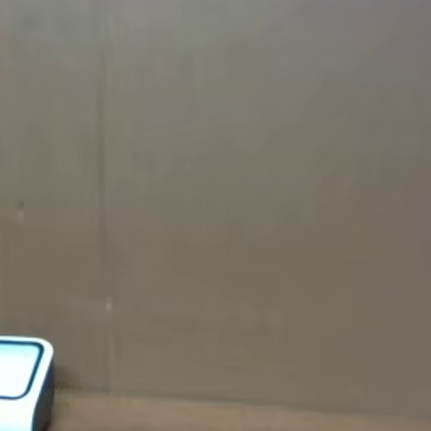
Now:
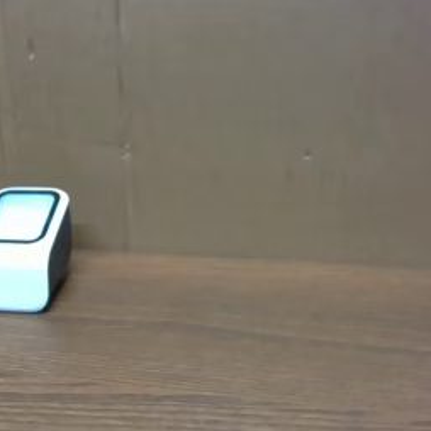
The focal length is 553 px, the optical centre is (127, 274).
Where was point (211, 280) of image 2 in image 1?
[188, 430]
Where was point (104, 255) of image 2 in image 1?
[85, 396]
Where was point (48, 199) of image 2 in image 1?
[33, 351]
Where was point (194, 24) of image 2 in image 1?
[171, 195]
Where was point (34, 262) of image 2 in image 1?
[19, 418]
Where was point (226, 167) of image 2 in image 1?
[201, 319]
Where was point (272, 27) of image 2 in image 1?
[241, 202]
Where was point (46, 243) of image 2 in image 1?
[31, 399]
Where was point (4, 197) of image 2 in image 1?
out of view
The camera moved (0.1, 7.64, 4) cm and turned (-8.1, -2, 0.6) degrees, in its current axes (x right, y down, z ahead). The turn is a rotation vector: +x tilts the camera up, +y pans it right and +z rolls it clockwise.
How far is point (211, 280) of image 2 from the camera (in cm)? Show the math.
In image 1: (188, 430)
Lens distortion: small
Without the rotation = (188, 430) rotated by (8.1, 2, -0.6) degrees = (207, 348)
Parallax in y = 348 - 280 = 68 px
Pixels from centre = 348 - 274 = 74 px
Depth = (focal length * move down - pixels from centre * move ahead) / parallax = (553 * 7.64 - 74 * 4) / 68 = (4224.92 - 296) / 68 = 3928.92 / 68 = 57.8 cm
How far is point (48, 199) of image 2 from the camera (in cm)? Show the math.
In image 1: (33, 351)
Lens distortion: small
Without the rotation = (33, 351) rotated by (8.1, 2, -0.6) degrees = (54, 273)
Parallax in y = 273 - 199 = 74 px
Pixels from centre = 273 - 274 = -1 px
Depth = (focal length * move down - pixels from centre * move ahead) / parallax = (553 * 7.64 - (-1) * 4) / 74 = (4224.92 - (-4)) / 74 = 4228.92 / 74 = 57.1 cm
